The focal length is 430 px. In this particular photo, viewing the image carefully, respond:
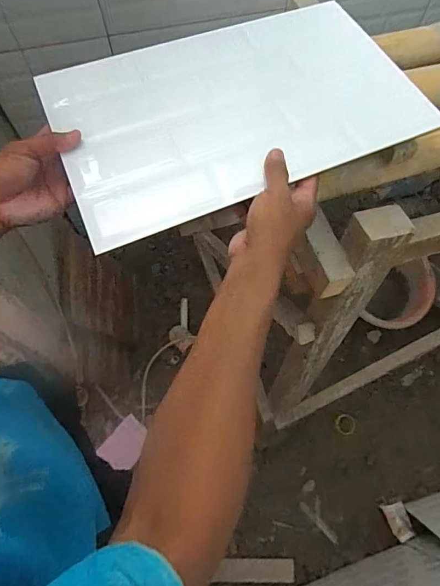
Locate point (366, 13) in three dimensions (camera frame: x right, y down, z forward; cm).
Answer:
(36.3, -68.9, 95.2)

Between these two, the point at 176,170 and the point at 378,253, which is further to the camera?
the point at 378,253

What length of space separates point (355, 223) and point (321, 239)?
2.50 inches

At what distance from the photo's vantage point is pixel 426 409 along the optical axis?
1.279m

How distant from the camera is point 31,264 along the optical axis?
0.909 metres

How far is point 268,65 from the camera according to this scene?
1.559 ft

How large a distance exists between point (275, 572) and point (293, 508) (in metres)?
0.149

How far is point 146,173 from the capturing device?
42.9 cm

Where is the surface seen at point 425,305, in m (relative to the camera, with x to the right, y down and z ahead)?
(0.593, 0.027, 1.195)

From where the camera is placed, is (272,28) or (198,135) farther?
(272,28)

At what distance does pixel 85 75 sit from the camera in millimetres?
482

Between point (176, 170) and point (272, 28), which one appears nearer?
point (176, 170)

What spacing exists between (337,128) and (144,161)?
0.210 m

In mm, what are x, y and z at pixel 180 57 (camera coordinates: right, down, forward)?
(-45, -283, 488)

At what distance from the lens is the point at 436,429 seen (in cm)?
126.3

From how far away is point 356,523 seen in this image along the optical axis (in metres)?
1.197

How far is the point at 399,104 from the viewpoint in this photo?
447 mm

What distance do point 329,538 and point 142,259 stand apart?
0.932m

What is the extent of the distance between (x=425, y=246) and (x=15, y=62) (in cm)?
85.5

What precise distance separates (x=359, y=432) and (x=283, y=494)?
27.7cm

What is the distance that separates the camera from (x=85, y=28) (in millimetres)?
820
